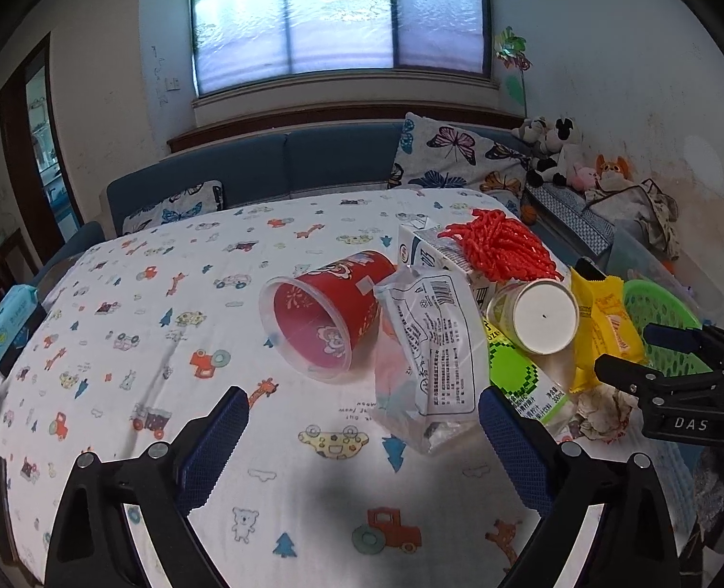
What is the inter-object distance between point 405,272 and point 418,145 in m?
1.04

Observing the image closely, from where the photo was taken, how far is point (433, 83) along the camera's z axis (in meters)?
1.53

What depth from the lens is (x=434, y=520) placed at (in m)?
0.14

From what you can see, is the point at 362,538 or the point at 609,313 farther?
the point at 609,313

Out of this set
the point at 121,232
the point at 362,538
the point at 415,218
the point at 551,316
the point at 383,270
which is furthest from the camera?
the point at 121,232

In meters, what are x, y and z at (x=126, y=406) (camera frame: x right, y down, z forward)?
(-0.236, 0.109, 0.208)

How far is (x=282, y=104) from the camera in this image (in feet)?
5.10

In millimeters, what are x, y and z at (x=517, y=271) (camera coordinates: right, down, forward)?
(115, -18, 198)

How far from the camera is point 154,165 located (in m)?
1.09

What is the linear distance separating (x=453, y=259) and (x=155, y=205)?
140.2cm

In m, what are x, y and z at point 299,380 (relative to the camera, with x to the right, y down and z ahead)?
(-0.053, 0.073, 0.239)

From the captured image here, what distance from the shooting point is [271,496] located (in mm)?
161

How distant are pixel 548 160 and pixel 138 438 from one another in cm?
153.5

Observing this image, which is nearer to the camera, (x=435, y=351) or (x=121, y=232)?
(x=435, y=351)

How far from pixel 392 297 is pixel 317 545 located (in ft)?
0.58

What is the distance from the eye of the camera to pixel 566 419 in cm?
17.0

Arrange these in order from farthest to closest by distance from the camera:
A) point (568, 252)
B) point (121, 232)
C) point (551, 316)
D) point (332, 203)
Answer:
1. point (121, 232)
2. point (568, 252)
3. point (332, 203)
4. point (551, 316)

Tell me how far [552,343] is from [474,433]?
0.09 meters

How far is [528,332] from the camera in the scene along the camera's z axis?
18.0 cm

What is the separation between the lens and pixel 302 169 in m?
1.18

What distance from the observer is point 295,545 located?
13.4 centimetres

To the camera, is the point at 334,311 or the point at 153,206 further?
the point at 153,206

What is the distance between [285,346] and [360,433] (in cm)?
10.8
